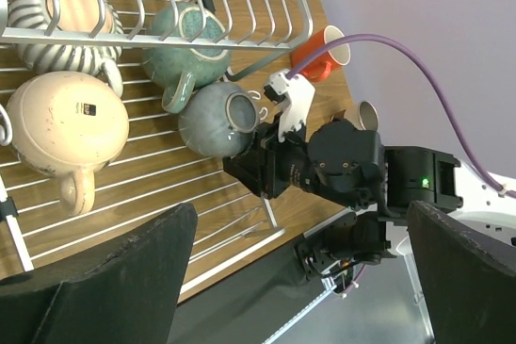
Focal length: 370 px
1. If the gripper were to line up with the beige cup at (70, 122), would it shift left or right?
left
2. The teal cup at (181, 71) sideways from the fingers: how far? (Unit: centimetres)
left: 14.7
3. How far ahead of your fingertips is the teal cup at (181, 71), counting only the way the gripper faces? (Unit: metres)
0.290
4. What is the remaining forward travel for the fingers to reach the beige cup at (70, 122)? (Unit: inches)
6.0
